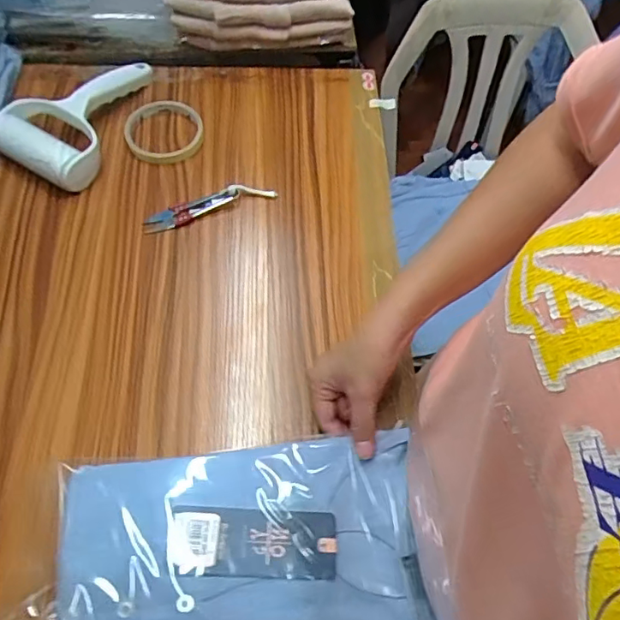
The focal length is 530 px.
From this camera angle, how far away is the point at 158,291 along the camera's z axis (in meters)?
0.52

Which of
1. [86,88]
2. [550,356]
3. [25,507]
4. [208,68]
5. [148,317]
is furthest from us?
[208,68]

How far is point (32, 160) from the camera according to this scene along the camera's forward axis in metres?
0.54

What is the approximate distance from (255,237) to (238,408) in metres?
0.18

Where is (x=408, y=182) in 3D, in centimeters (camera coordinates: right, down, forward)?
(20.7, -26.8, 112.6)

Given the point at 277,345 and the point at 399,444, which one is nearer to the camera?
the point at 399,444

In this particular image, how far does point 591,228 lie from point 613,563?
0.11 meters

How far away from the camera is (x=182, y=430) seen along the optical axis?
17.58 inches

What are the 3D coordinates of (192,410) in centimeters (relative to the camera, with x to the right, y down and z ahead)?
(-10.2, 8.7, 45.7)

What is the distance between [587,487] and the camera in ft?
0.57

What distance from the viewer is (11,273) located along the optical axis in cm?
52.8

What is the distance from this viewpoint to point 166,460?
39.9 centimetres

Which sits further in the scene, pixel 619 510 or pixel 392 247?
pixel 392 247

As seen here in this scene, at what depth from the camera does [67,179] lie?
20.84 inches

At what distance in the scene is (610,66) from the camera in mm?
294

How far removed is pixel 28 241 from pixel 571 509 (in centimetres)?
54.3

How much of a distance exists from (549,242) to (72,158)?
18.69 inches

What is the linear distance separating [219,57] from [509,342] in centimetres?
57.8

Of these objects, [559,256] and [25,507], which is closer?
[559,256]

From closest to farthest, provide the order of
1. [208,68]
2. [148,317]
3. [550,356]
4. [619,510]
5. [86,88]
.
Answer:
[619,510]
[550,356]
[148,317]
[86,88]
[208,68]

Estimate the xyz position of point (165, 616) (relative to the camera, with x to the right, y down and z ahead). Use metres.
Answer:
(-0.097, 0.205, 0.353)

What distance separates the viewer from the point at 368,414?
0.41 metres

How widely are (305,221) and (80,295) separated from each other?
0.24 metres
